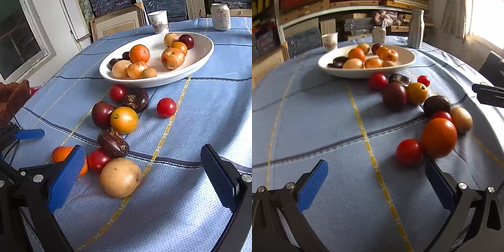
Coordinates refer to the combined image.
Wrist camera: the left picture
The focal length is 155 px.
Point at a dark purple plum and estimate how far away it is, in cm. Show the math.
Position in the image: (102, 114)
Opposite edges: (98, 127), (106, 102)
Size in pixels = √((106 - 98)² + (127 - 102)²) = 26 px
True size ≈ 3.9 cm
Depth = focal length × true size / size in pixels = 155 × 3.9 / 26 = 23.2 cm
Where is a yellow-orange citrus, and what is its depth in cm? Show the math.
Position in the image: (124, 120)
Opposite edges: (110, 117), (137, 123)
Size in pixels = √((137 - 110)² + (123 - 117)²) = 28 px
True size ≈ 3.7 cm
Depth = focal length × true size / size in pixels = 155 × 3.7 / 28 = 20.5 cm
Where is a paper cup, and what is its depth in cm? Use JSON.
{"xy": [159, 21], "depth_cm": 49.9}
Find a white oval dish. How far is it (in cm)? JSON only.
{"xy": [203, 58], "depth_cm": 23.5}
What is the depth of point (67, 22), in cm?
130.3
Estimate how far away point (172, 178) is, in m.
0.145
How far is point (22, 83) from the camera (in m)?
0.636
